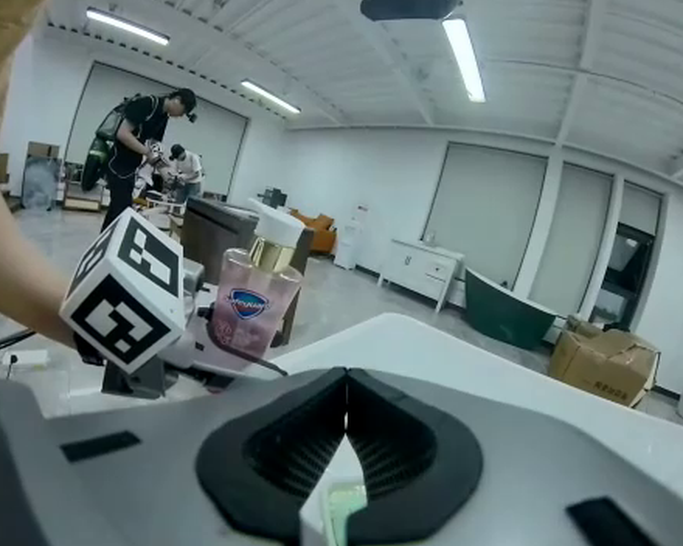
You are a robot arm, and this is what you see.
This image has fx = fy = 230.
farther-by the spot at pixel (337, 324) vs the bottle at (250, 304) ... 173.6 centimetres
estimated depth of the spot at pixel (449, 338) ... 74.6 centimetres
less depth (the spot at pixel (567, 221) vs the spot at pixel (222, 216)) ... the spot at pixel (222, 216)
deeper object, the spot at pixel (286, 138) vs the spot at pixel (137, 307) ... the spot at pixel (286, 138)
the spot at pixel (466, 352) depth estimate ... 70.2 centimetres
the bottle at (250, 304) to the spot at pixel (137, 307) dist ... 8.3 centimetres
